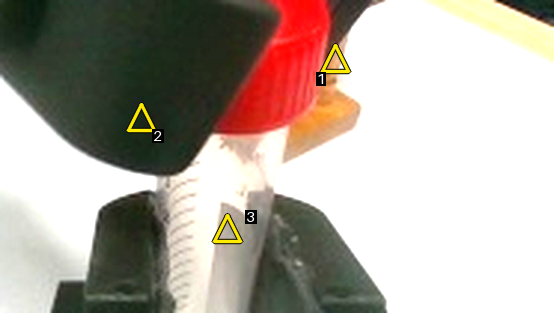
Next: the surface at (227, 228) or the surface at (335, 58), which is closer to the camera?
surface at (227, 228)
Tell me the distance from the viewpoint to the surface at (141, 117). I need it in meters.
0.061
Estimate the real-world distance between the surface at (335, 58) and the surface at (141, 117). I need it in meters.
0.291
